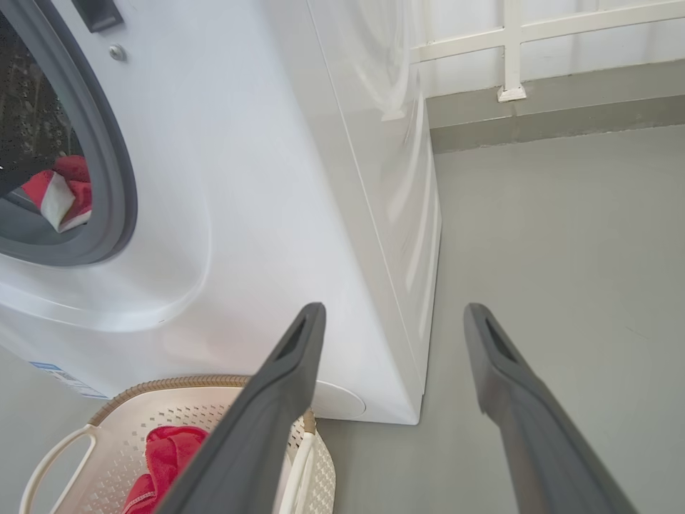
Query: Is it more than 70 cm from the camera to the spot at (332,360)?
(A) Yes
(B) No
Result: (B) No
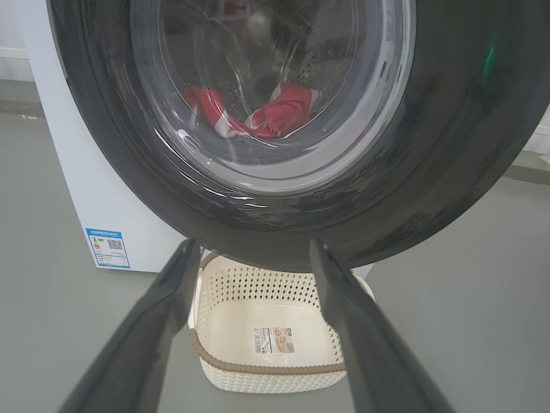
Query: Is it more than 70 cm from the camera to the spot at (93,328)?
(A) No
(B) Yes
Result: (A) No
